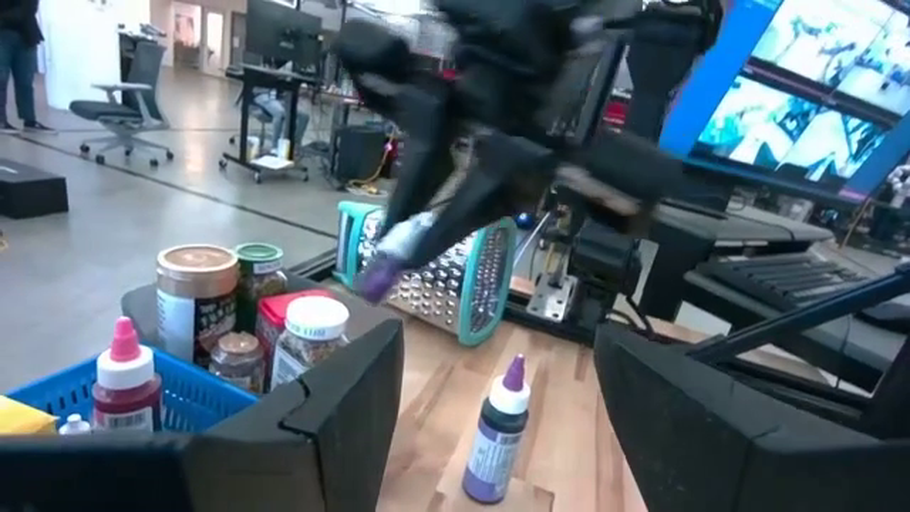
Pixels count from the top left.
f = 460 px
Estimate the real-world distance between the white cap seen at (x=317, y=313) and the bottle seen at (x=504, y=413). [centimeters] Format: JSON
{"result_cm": 15.1}
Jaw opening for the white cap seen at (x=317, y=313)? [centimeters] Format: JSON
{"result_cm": 4.3}
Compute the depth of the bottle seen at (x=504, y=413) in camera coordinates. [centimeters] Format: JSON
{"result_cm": 31.9}
